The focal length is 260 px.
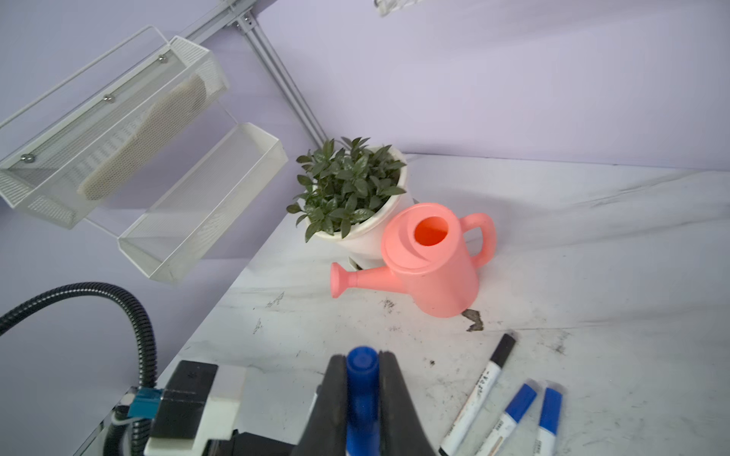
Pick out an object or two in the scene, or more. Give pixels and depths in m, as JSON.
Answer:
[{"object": "blue cap", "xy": [362, 358], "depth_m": 0.085}]

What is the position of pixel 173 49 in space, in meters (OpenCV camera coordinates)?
(-0.354, -0.304, 0.484)

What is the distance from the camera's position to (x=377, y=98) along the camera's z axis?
0.536 metres

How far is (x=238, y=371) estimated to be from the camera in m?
0.183

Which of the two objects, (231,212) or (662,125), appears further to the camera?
(231,212)

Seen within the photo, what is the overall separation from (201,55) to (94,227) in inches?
13.94

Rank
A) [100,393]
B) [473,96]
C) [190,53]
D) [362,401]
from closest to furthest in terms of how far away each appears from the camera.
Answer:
[362,401]
[473,96]
[190,53]
[100,393]

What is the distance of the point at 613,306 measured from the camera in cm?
27.1

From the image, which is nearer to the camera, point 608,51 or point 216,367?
point 216,367

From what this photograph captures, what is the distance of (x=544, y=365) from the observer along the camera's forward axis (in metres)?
0.271

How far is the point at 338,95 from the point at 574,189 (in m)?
0.487

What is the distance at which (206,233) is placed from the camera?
47.4 cm

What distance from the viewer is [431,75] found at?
42.5 cm

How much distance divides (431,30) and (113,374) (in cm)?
86.7

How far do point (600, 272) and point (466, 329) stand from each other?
16.2cm

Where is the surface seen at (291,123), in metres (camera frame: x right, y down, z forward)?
(-0.191, -0.252, 0.708)

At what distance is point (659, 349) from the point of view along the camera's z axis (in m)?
0.239

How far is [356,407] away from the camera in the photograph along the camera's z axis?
0.082 m
